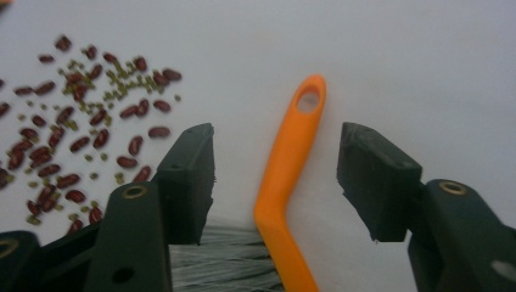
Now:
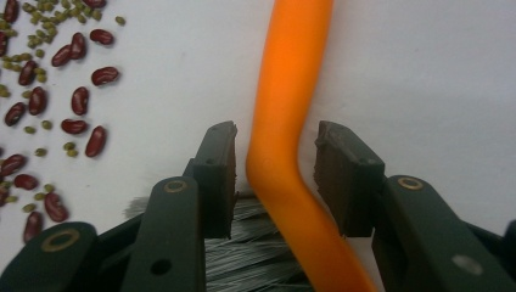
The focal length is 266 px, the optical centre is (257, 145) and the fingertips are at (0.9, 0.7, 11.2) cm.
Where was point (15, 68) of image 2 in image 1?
[87, 111]
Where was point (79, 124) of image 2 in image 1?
[131, 162]
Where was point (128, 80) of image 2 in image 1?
[175, 138]
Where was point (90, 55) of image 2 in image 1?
[149, 114]
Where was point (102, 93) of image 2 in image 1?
[154, 143]
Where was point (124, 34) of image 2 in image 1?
[178, 107]
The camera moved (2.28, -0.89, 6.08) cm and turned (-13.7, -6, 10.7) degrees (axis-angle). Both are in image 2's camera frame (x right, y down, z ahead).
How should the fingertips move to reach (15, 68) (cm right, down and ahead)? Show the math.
Same point in image 1: (87, 111)
Lens distortion: small
Without the rotation = (87, 111) rotated by (13.7, 6, -10.7) degrees = (108, 78)
Shift in x = 108 - 15 = 93 px
Pixels from centre = 108 - 257 = -149 px
Depth = (focal length × move right - pixels from centre × move ahead) / shift = (266 × 2.28 - (-149) × 6.08) / 93 = (606.48 - (-905.92)) / 93 = 1512.4 / 93 = 16.3 cm
Right of the camera ≈ -15.0 cm
Down from the camera ≈ -4.7 cm
Offset = (right, down, depth) - fingertips = (-15.0, -4.7, 16.3) - (0.9, 0.7, 11.2) = (-15.9, -5.4, 5.1) cm
If I closed now, would that point be between the fingertips? no
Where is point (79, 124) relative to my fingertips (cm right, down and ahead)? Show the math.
Same point in image 1: (131, 162)
Lens distortion: small
Without the rotation = (131, 162) rotated by (13.7, 6, -10.7) degrees = (162, 119)
Shift in x = 162 - 79 = 83 px
Pixels from centre = 162 - 257 = -95 px
Depth = (focal length × move right - pixels from centre × move ahead) / shift = (266 × 2.28 - (-95) × 6.08) / 83 = (606.48 - (-577.6)) / 83 = 1184.08 / 83 = 14.3 cm
Right of the camera = (x - centre x) × depth / focal length = (79 - 257) × 14.3 / 266 = -9.6 cm
Down from the camera = (y - centre y) × depth / focal length = (124 - 145) × 14.3 / 266 = -1.1 cm
Offset = (right, down, depth) - fingertips = (-9.6, -1.1, 14.3) - (0.9, 0.7, 11.2) = (-10.5, -1.8, 3.1) cm
If I closed now, would that point be between the fingertips? no
